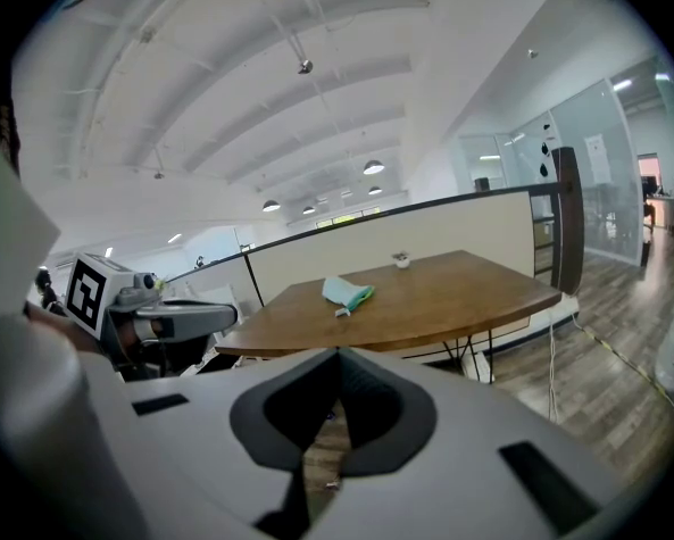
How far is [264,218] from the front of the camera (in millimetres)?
5425

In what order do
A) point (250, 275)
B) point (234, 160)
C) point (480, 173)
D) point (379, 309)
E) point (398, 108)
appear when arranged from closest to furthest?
point (379, 309), point (250, 275), point (480, 173), point (398, 108), point (234, 160)

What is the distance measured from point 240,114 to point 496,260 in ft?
14.750

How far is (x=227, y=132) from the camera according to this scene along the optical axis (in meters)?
2.724

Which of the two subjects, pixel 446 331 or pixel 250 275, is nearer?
pixel 446 331

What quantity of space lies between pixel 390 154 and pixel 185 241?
23.546 ft

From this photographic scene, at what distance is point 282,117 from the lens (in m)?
2.746

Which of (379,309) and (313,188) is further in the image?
(313,188)

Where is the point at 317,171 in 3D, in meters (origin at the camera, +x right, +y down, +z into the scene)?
(-0.609, -3.036, 4.766)

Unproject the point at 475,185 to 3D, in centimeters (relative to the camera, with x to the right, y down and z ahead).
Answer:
(202.2, -120.7, 190.1)

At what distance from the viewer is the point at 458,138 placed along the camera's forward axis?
251.9cm

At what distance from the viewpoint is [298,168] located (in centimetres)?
460.3

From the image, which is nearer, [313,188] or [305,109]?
[305,109]

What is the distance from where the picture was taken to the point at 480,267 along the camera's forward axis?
0.516m

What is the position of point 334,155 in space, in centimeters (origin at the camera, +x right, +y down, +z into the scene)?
(-7.9, -326.0, 427.3)

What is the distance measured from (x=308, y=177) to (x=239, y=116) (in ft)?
8.952

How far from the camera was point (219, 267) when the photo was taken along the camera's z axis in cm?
116.0

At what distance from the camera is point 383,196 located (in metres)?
5.085

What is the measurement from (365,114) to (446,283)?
4473mm

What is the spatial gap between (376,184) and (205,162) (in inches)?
196.51

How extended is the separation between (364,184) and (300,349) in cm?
562.0

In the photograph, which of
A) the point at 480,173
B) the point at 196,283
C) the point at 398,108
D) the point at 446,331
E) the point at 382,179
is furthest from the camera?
the point at 382,179

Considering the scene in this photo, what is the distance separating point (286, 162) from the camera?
163.76 inches
